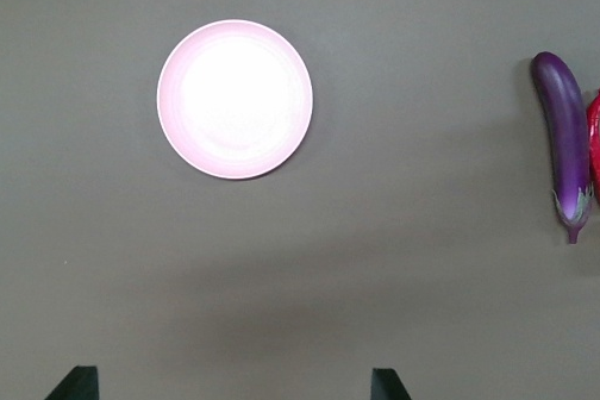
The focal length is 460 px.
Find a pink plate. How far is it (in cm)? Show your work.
Position in the image: (233, 98)
Edge pixels: (234, 20), (234, 177)
Size in pixels = 177 - 20 = 157 px
Real size ≈ 19.7 cm
Depth = focal length * real size / size in pixels = 460 * 19.7 / 157 = 57.7 cm
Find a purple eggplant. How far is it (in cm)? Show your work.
Position in the image: (560, 94)
Edge pixels: (550, 53), (583, 225)
Size in pixels = sqrt((583 - 550)^2 + (225 - 53)^2) = 175 px
Real size ≈ 22.1 cm
Depth = focal length * real size / size in pixels = 460 * 22.1 / 175 = 58.1 cm
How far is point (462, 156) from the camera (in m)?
0.607
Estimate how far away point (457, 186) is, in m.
0.612
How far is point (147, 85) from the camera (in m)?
0.607
